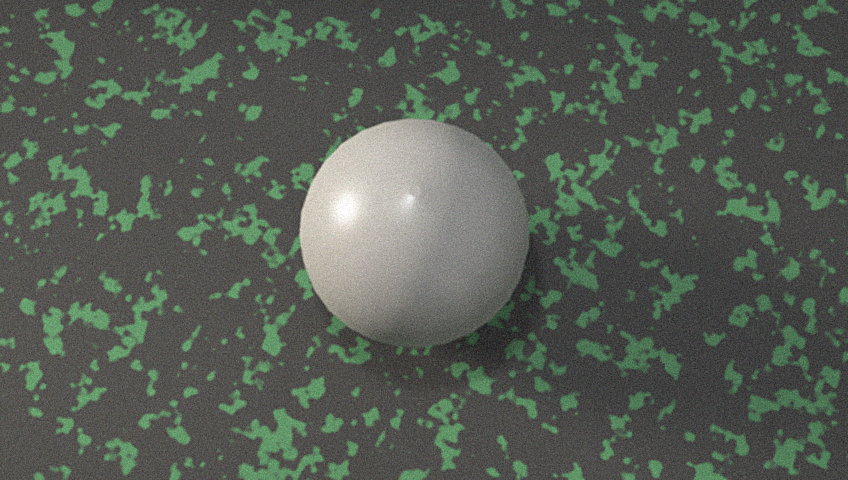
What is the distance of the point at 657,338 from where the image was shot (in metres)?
0.387

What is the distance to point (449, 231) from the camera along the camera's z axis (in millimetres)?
326

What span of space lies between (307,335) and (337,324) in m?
0.011

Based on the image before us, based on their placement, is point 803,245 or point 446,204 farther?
point 803,245

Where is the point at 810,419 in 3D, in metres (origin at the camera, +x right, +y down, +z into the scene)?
(0.128, 0.060, 0.378)

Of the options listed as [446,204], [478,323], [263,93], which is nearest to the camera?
[446,204]

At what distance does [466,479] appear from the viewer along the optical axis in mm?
371

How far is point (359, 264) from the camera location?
33.0 cm

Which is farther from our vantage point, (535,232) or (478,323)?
(535,232)

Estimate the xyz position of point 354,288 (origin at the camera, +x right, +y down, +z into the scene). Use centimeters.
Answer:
(-2.0, 1.4, 33.3)

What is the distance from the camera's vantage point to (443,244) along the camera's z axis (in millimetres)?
326

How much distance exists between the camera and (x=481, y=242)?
0.331 m

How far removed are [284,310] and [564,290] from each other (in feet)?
0.316

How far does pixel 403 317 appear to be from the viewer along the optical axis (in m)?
0.335

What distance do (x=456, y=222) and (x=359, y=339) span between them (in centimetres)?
7.7

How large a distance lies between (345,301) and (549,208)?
3.83 inches

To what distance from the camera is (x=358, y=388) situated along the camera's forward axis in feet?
1.249

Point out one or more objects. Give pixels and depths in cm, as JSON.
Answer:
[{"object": "ball", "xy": [414, 233], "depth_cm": 32.5}]
